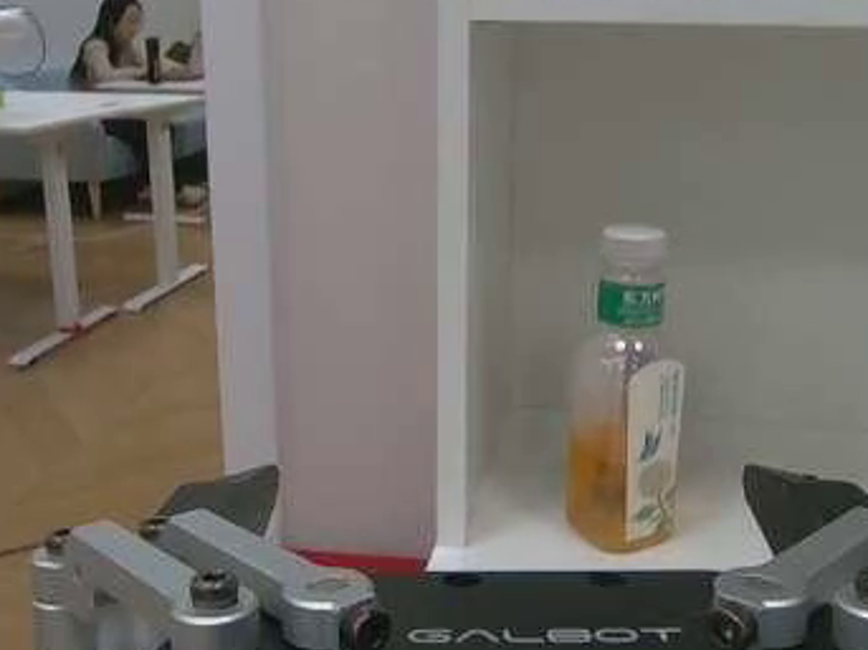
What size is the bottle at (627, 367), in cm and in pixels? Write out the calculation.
Real span ≈ 20.3 cm
Edges: (621, 550), (632, 227)
Span in the image = √((632 - 621)² + (550 - 227)²) = 323 px
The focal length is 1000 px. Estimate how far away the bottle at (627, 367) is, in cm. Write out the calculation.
Depth = focal length · real span / span in the image = 1000 · 20.3 / 323 = 62.8 cm
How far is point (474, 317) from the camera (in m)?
0.617
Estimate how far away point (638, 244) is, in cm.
59.2
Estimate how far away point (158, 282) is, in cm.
392.7
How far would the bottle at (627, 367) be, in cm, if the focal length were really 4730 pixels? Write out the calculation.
Depth = focal length · real span / span in the image = 4730 · 20.3 / 323 = 297.3 cm
